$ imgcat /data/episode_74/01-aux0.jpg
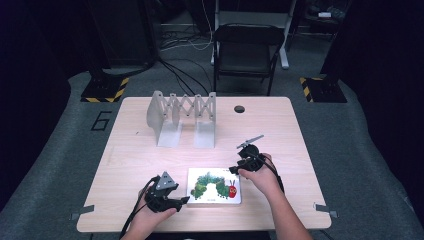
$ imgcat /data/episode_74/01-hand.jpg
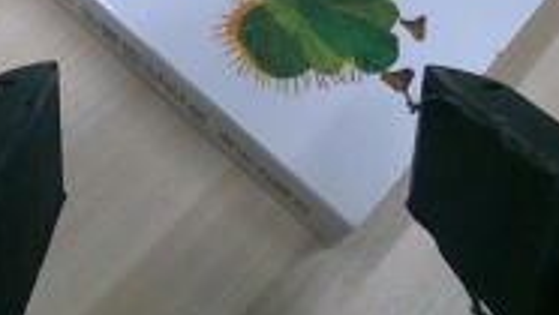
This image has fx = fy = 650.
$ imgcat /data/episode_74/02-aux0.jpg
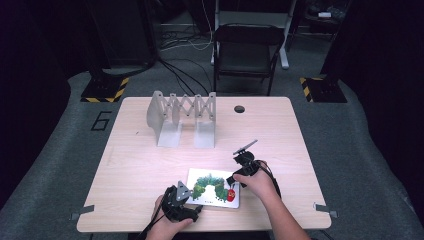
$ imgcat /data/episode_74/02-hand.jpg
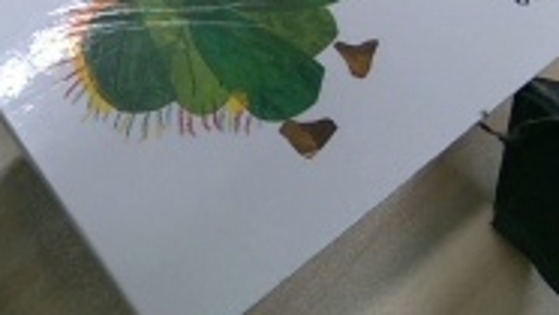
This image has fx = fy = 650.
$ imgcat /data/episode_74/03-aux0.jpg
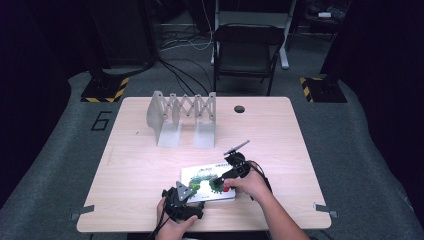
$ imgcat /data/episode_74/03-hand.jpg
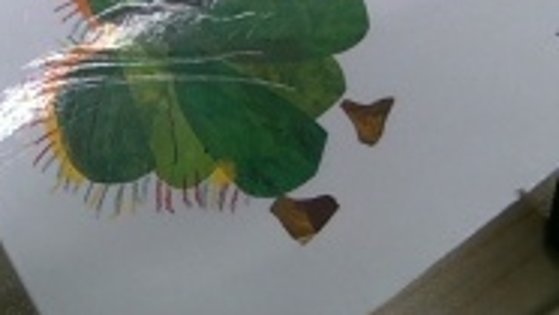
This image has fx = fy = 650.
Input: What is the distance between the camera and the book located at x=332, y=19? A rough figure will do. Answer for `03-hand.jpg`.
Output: Approx. 82 millimetres.
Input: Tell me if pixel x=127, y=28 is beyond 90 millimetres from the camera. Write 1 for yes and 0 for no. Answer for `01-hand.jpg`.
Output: 1
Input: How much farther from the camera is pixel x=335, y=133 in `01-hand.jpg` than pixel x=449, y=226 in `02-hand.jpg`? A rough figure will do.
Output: 29 millimetres.
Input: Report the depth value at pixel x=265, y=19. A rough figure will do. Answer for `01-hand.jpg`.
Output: Approx. 142 millimetres.
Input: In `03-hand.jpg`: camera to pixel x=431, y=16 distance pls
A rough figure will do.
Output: Approx. 83 millimetres.
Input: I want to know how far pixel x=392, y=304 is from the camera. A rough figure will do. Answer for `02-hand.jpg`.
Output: Approx. 103 millimetres.
